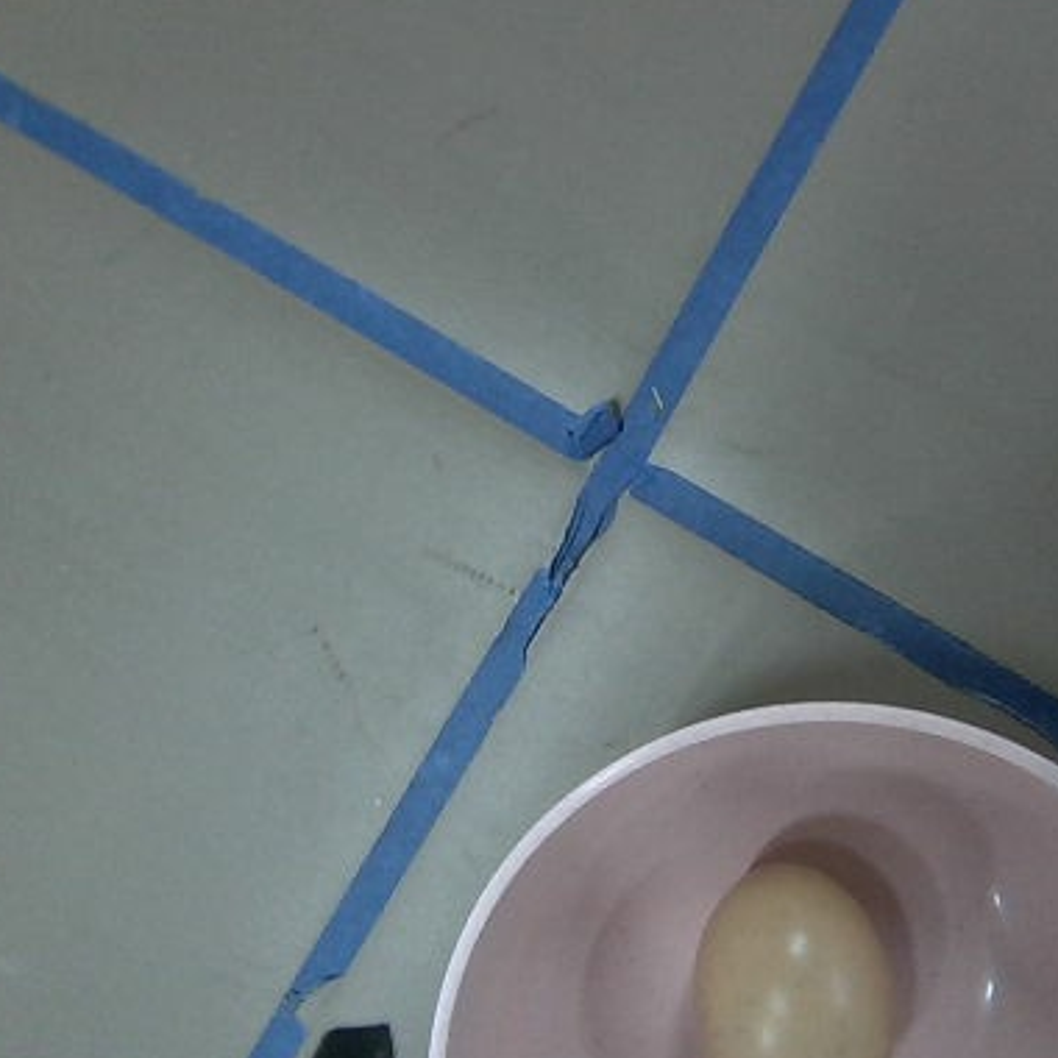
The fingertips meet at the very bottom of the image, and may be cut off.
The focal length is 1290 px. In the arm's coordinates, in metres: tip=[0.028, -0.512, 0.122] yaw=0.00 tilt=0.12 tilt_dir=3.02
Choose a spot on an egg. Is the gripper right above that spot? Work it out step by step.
Egg: pixel (794, 989)
Going straight down, the gripper lands at: (803, 812)
Offset right in the picture ≈ -0.001 m
Offset up in the picture ≈ -0.031 m
Picture right, in the arm's axes = (cos(yaw), sin(yaw)) = (cos(0.00), sin(0.00)) = (1.000, 0.000)
Picture up, in the arm's axes = (-sin(yaw), cos(yaw)) = (0.000, 1.000)
Move = offset right * picture right + offset up * picture up = -0.001 * (1.000, 0.000) + (-0.031) * (0.000, 1.000) = (-0.001, -0.031) m
Target = tip + move = (0.028, -0.512) + (-0.001, -0.031) = (0.027, -0.543) m
Length of the move = sqrt((-0.001)^2 + (-0.031)^2) = 0.031 m
Lined up (within 0.02 m)? 0.031 >= 0.02, so no
